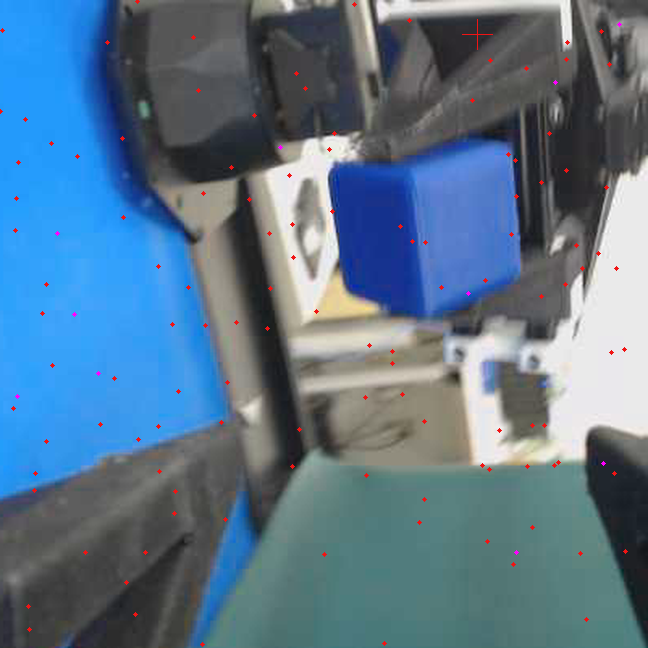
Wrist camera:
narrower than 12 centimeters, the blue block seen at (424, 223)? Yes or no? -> Yes.
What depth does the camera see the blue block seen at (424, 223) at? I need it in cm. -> 27.3 centimeters.
